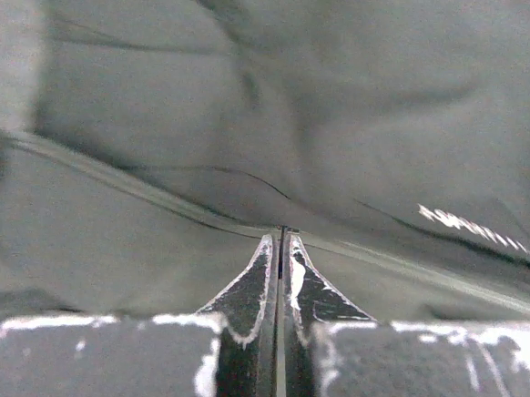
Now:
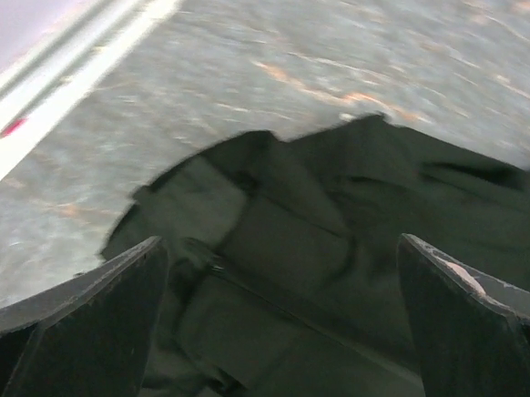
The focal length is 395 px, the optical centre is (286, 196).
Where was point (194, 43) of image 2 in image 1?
out of view
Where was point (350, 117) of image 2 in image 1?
out of view
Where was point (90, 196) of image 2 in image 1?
out of view
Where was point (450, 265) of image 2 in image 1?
on the gripper
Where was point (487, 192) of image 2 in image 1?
out of view
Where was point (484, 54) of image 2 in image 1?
out of view
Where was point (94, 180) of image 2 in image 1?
out of view
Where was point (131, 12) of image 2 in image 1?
out of view
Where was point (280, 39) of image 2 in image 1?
out of view
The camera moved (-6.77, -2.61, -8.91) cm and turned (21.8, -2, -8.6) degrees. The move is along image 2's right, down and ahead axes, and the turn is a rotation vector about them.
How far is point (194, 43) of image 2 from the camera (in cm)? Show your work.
Same point in image 1: out of view, so can't triangulate
Depth by eye ≈ 35.3 cm
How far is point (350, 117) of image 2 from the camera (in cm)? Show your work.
Same point in image 1: out of view, so can't triangulate
Depth by eye ≈ 37.6 cm
